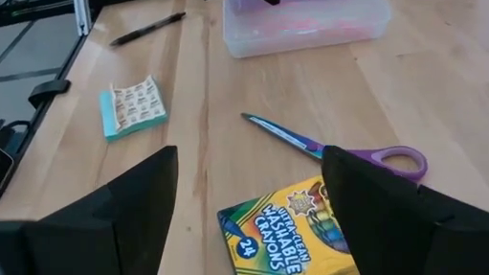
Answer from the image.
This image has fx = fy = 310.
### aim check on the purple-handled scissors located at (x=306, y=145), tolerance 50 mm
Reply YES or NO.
NO

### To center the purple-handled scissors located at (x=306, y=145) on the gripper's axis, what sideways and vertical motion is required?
right 73 mm; down 87 mm

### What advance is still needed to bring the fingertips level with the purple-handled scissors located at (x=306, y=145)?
172 mm

